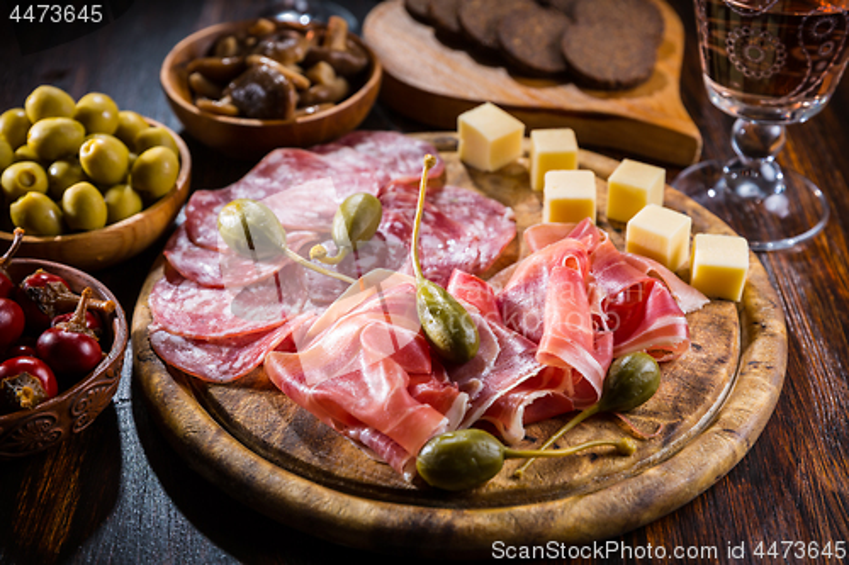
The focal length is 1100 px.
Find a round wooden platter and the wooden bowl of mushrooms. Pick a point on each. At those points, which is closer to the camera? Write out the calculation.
Round wooden platter: pixel (505, 506), depth ≈ 40.7 cm
Wooden bowl of mushrooms: pixel (270, 83), depth ≈ 57.3 cm
Depths: 40.7 < 57.3
Answer: round wooden platter
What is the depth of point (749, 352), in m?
0.467
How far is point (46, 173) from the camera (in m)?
0.505
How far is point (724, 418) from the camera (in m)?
0.435
